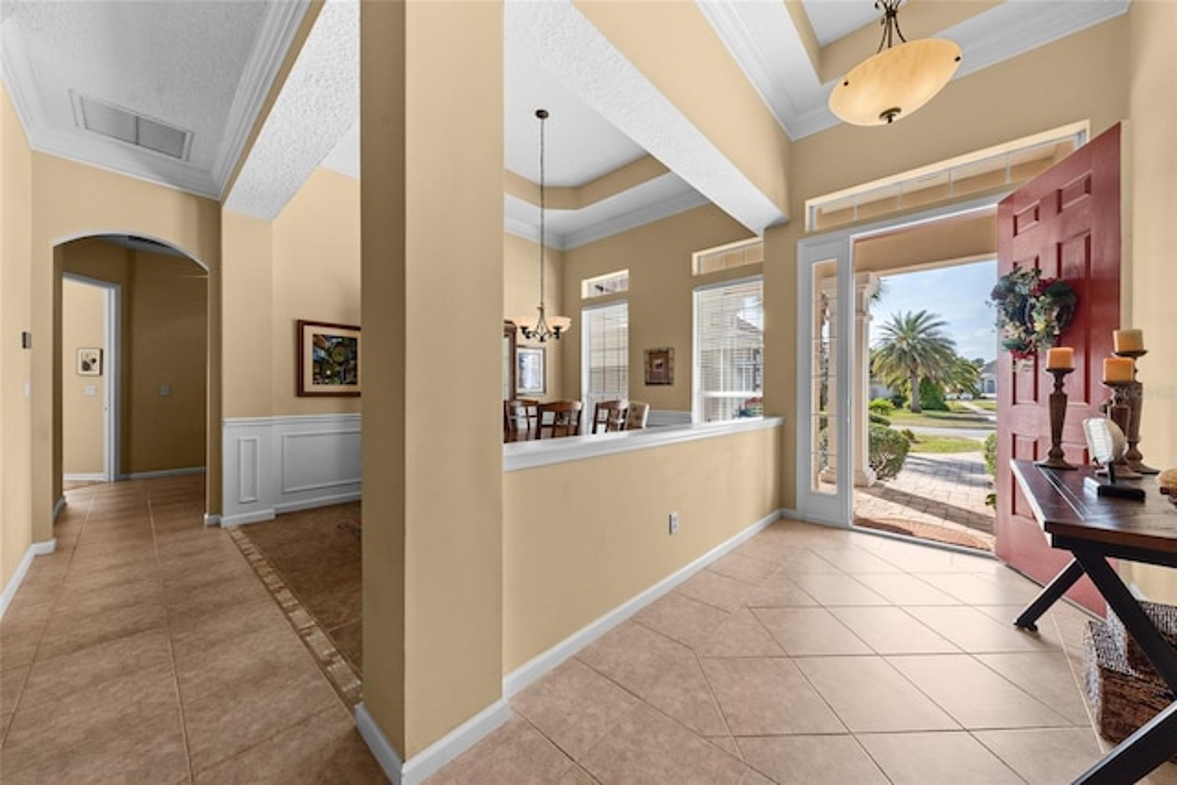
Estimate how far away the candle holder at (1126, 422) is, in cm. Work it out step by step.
Opposite edges: (1121, 384), (1122, 477)
Actual size: about 33.4 cm
Size in pixels = sqrt((1122 - 1121)^2 + (477 - 384)^2) = 93 px
Focal length: about 450 px
Depth = focal length * actual size / size in pixels = 450 * 33.4 / 93 = 161.6 cm
